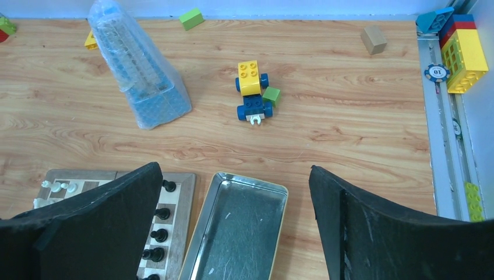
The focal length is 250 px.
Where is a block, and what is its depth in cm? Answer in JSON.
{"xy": [373, 37], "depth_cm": 47.1}
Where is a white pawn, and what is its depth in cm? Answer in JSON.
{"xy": [55, 186], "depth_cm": 43.2}
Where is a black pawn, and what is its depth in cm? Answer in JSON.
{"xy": [160, 234], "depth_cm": 36.6}
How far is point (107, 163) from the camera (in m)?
0.471
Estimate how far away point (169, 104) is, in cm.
45.1
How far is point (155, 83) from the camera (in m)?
0.413
